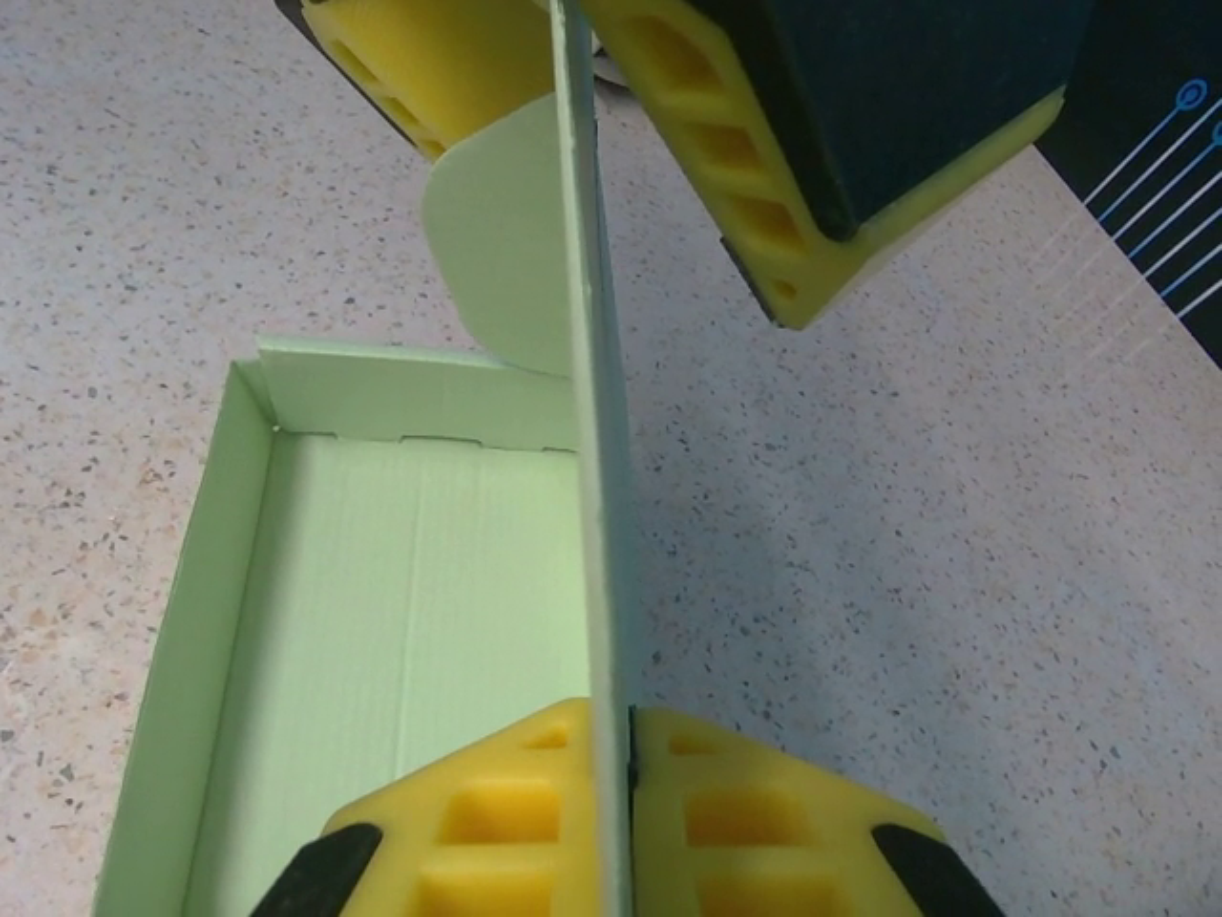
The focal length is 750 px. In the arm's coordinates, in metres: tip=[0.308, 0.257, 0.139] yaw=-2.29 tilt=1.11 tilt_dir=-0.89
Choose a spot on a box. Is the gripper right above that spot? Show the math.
Box: pixel (411, 612)
Spot straight below the gripper: (469, 875)
Gap right in the picture ≈ -0.026 m
Gap up in the picture ≈ 0.065 m
Picture right, in the arm's axes = (cos(yaw), sin(yaw)) = (cos(-2.29), sin(-2.29)) = (-0.659, -0.752)
Picture up, in the arm's axes = (-sin(yaw), cos(yaw)) = (0.752, -0.659)
Move = gap right * picture right + gap up * picture up = -0.026 * (-0.659, -0.752) + 0.065 * (0.752, -0.659) = (0.066, -0.023) m
New position = tip + move = (0.308, 0.257) + (0.066, -0.023) = (0.374, 0.234) m
Length of the move = sqrt(0.066^2 + (-0.023)^2) = 0.070 m
Lined up (within 0.02 m)? 0.070 >= 0.02, so no
